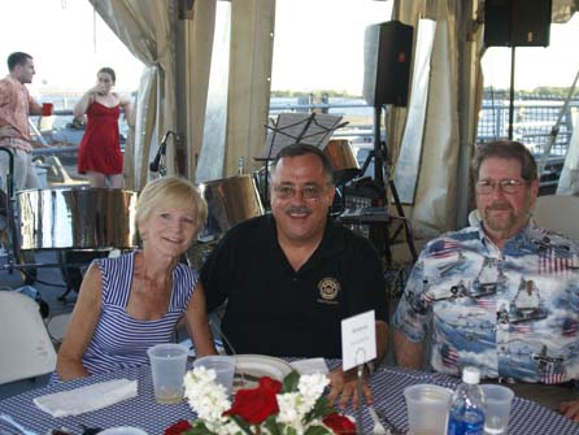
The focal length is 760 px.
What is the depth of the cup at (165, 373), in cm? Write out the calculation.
Edges: (167, 343), (168, 404)
Real size ≈ 13.2 cm
Apparent size = √((168 - 167)² + (404 - 343)²) = 61 px
Depth = focal length · real size / apparent size = 760 · 13.2 / 61 = 164.5 cm
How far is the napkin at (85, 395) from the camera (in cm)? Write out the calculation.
Edges: (36, 407), (137, 384)
Real size ≈ 22.9 cm
Apparent size = √((137 - 36)² + (407 - 384)²) = 104 px
Depth = focal length · real size / apparent size = 760 · 22.9 / 104 = 167.3 cm
